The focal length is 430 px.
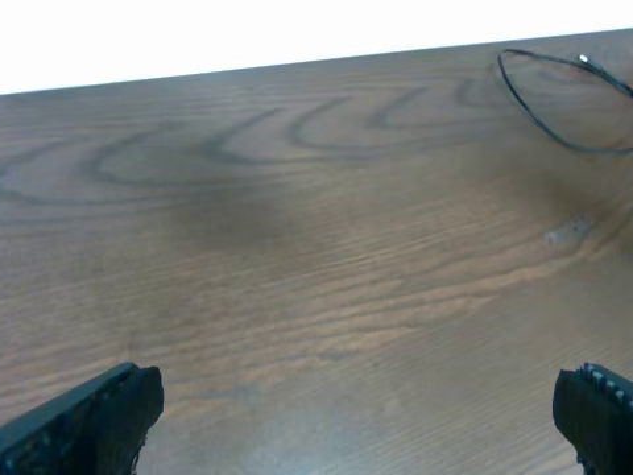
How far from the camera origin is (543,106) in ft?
1.924

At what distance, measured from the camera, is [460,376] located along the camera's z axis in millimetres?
408

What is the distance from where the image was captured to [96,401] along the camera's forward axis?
7.9 cm

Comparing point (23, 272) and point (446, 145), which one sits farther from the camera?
point (446, 145)

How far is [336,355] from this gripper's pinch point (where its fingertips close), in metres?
0.314

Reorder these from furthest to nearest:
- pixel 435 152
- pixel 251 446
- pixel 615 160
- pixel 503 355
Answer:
pixel 615 160 → pixel 435 152 → pixel 503 355 → pixel 251 446

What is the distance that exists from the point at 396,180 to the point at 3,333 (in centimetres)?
39.0

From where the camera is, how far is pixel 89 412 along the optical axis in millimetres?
76

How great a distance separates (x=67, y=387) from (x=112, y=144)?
0.757ft

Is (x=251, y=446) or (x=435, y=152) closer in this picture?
(x=251, y=446)

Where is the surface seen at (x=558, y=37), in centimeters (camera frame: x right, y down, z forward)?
(39.6, -32.8, 65.9)

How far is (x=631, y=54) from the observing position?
2.230 ft

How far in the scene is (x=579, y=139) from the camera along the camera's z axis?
0.573 m

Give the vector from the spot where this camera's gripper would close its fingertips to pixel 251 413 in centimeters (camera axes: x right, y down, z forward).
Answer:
(-6.3, 11.5, 27.4)

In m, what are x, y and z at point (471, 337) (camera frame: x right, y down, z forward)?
(0.160, 0.103, 0.427)

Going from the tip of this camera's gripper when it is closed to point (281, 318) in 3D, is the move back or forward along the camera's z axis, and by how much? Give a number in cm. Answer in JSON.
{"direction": "forward", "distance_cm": 31.0}

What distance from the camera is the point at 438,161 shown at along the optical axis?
0.512m

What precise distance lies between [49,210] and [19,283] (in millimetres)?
70

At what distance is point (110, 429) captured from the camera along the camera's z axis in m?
0.083

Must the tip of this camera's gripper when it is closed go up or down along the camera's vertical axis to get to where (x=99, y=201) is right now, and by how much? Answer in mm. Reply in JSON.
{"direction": "up", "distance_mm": 68}

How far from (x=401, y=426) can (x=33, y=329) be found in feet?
1.053

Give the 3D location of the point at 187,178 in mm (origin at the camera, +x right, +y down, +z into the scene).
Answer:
(-128, -59, 448)

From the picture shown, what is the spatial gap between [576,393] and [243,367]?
1.083ft

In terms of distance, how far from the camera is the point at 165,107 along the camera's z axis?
47.8 cm

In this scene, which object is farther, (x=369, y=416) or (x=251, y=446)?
(x=369, y=416)

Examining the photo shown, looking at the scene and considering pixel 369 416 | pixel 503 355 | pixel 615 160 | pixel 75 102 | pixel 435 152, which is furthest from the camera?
pixel 615 160
